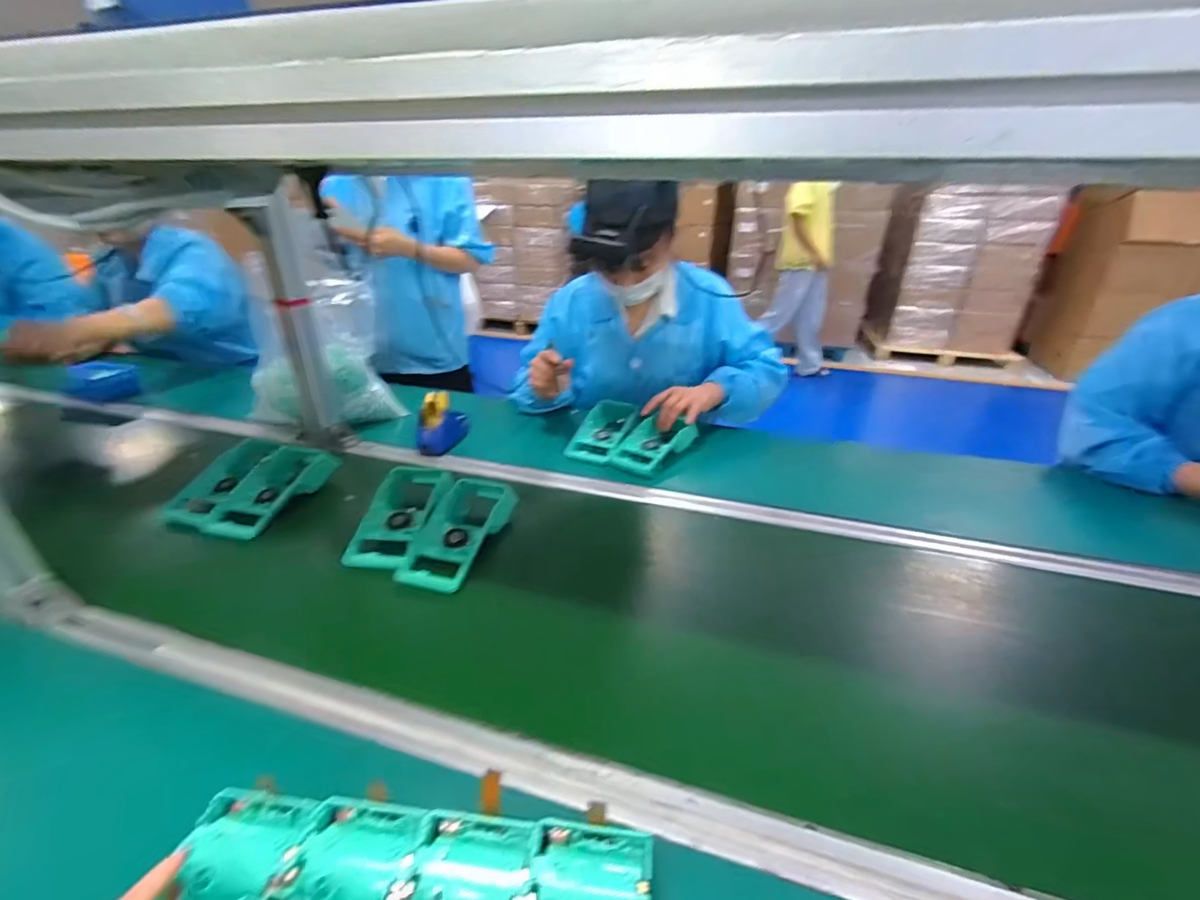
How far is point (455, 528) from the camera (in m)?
0.631
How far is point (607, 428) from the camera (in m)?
0.908
